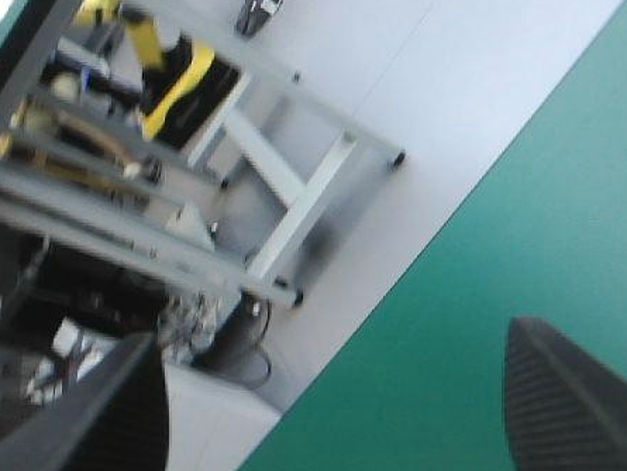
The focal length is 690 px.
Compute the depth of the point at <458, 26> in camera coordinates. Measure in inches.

84.0 inches

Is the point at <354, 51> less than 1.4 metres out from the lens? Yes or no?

No

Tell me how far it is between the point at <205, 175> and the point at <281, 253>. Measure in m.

1.004 metres

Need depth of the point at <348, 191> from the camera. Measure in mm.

2233 millimetres

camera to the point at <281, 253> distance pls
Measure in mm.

2173 millimetres

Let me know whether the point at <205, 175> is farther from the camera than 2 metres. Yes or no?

Yes

